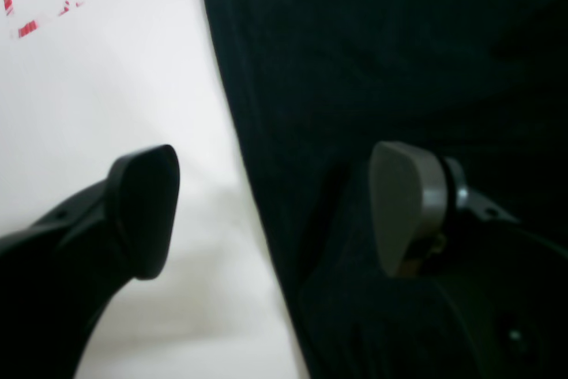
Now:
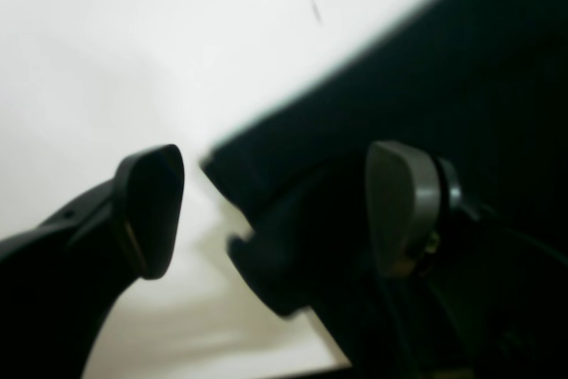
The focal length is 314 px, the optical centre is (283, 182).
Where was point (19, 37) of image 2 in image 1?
[165, 102]
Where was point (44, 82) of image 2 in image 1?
[178, 144]
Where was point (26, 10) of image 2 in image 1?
[180, 82]
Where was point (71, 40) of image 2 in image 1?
[218, 117]
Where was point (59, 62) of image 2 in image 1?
[200, 131]
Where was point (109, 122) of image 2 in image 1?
[235, 193]
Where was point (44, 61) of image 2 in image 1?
[184, 127]
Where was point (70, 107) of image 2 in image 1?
[197, 171]
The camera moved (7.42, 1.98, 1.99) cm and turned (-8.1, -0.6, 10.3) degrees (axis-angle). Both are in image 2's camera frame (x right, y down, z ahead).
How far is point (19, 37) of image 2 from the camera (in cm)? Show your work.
Match in image 1: (165, 102)
Lens distortion: small
Without the rotation = (165, 102) rotated by (8.1, 0.6, -10.3) degrees = (147, 77)
Disparity in x = 147 - 19 = 128 px
Pixels from centre = 147 - 283 = -136 px
Depth = (focal length × move right - pixels from centre × move ahead) / disparity = (314 × 7.42 - (-136) × 1.99) / 128 = (2329.88 - (-270.64)) / 128 = 2600.52 / 128 = 20.3 cm
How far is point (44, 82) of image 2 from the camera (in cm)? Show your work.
Match in image 1: (178, 144)
Lens distortion: small
Without the rotation = (178, 144) rotated by (8.1, 0.6, -10.3) degrees = (170, 118)
Disparity in x = 170 - 44 = 126 px
Pixels from centre = 170 - 283 = -113 px
Depth = (focal length × move right - pixels from centre × move ahead) / disparity = (314 × 7.42 - (-113) × 1.99) / 126 = (2329.88 - (-224.87)) / 126 = 2554.75 / 126 = 20.3 cm
